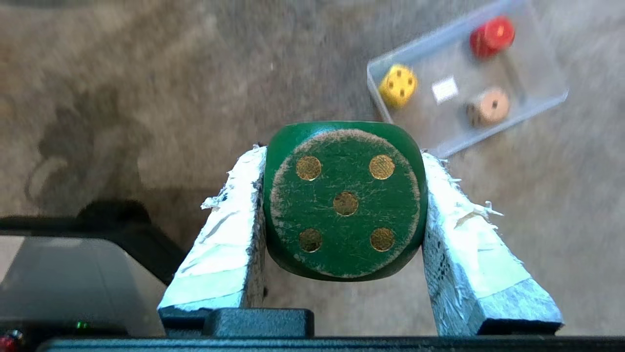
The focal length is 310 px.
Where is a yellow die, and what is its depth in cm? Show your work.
Location: (398, 86)
Opposite edges: (386, 103), (409, 68)
Span in pixels = √((409 - 386)² + (103 - 68)²) = 42 px
Physical span ≈ 6.5 cm
Distance from the camera = focal length · physical span / span in pixels = 310 · 6.5 / 42 = 48.0 cm
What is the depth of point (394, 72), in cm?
50.0
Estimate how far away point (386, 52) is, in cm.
55.0
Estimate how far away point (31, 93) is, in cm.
56.6
